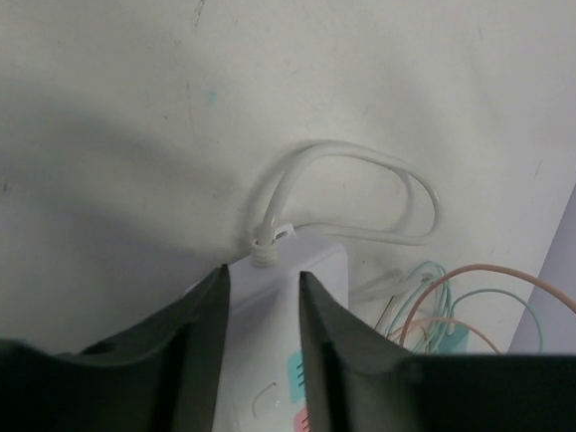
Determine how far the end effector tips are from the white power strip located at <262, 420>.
82 mm
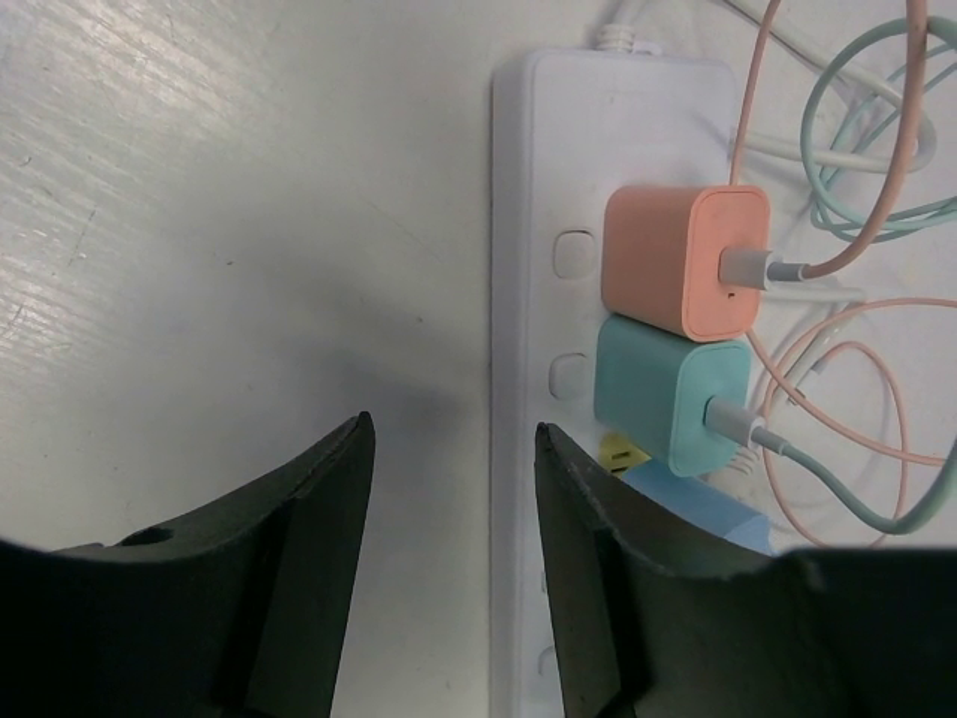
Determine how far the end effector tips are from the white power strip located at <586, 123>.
103 mm
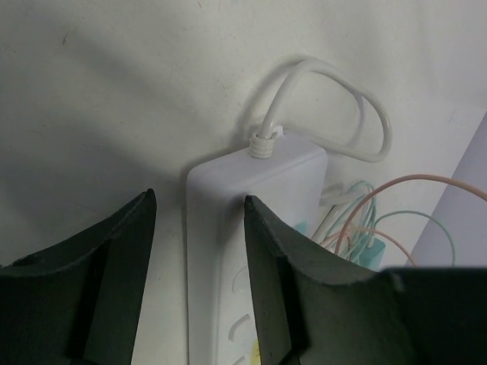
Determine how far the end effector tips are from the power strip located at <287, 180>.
46 mm
